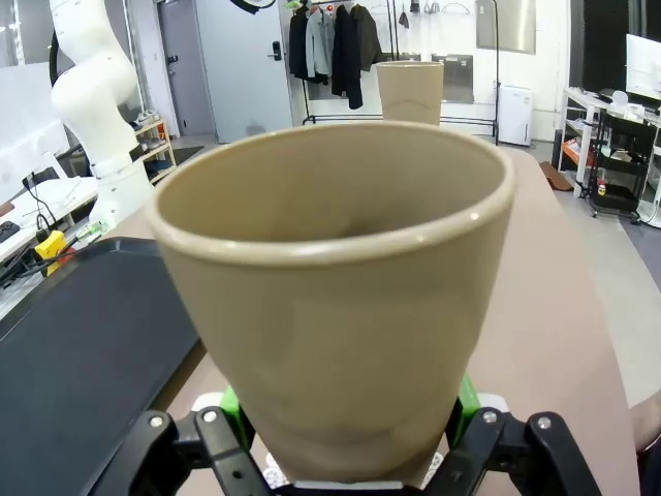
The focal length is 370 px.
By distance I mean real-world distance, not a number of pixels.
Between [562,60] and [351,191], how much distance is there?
410.8 centimetres

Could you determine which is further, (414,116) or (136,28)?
(136,28)

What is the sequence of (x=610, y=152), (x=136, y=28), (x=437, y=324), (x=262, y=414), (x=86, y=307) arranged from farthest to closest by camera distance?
(x=136, y=28)
(x=610, y=152)
(x=86, y=307)
(x=262, y=414)
(x=437, y=324)

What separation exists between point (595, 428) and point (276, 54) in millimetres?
3954

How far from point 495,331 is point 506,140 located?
147.61 inches

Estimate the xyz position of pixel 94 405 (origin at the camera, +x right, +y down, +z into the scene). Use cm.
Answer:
(-17.5, 10.7, 21.8)

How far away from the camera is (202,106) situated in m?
4.526

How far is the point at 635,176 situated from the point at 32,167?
10.381 ft

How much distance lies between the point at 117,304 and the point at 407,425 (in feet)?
1.086

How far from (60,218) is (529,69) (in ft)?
12.947

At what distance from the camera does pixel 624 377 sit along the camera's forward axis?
105.3 centimetres

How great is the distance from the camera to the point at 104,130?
0.562 metres

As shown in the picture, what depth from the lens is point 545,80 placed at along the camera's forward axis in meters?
3.020

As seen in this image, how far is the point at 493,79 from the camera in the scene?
3.210 m

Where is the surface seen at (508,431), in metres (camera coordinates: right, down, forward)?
(0.050, 0.048, 0.089)

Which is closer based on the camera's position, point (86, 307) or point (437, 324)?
point (437, 324)

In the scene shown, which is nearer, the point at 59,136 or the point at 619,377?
the point at 619,377

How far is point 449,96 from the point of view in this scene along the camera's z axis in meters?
3.471

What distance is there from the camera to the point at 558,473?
67mm

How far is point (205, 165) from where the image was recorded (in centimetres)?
9.1

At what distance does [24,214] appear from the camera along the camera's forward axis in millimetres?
866

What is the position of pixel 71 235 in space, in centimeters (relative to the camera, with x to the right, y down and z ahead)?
(-70.6, -6.9, 83.1)

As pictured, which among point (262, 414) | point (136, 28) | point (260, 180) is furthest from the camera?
point (136, 28)
